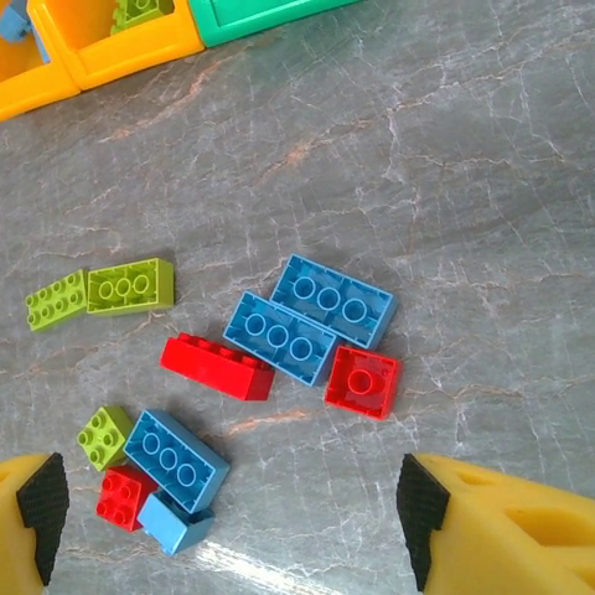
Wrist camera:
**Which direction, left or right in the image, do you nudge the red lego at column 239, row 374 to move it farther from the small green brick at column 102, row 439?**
right

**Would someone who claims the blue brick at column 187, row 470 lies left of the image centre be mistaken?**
no

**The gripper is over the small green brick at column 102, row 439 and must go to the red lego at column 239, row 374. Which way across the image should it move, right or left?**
right

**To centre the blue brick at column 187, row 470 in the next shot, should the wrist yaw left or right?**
left

